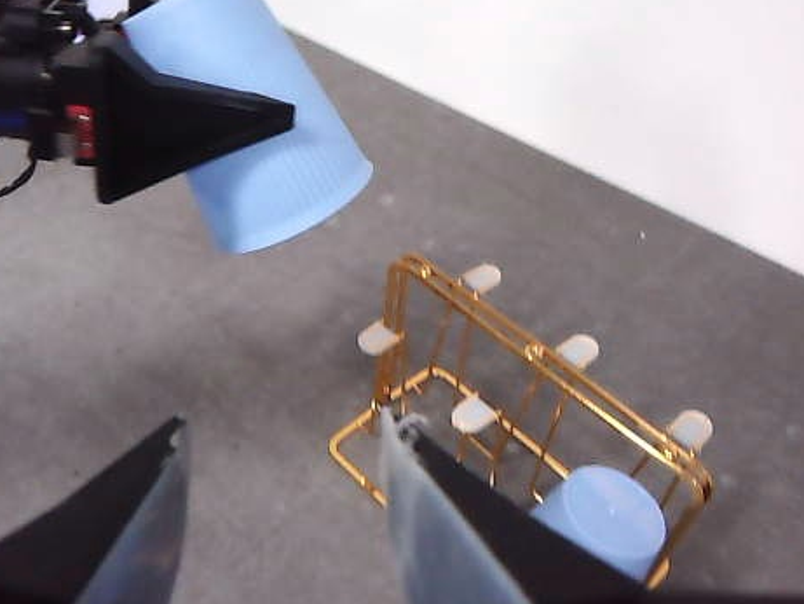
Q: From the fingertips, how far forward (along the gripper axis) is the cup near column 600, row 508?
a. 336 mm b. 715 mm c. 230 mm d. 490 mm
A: c
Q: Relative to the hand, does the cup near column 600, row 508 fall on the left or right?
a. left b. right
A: b
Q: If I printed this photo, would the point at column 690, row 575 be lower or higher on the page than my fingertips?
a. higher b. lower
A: b
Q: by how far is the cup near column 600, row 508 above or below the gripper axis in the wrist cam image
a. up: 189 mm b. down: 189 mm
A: b
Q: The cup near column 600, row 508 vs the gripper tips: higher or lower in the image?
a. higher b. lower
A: b
